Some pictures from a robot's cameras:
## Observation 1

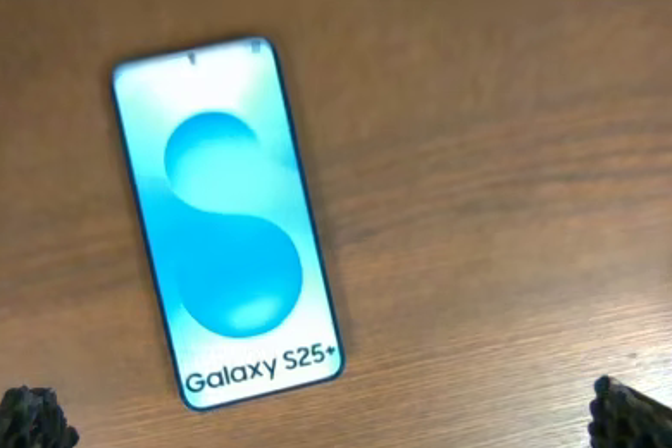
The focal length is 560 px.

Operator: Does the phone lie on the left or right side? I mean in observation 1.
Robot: Left.
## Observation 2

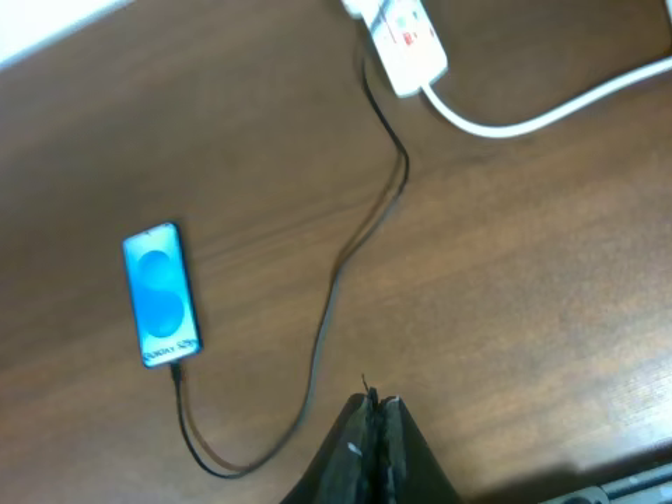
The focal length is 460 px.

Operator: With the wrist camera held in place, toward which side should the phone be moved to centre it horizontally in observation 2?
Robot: Right.
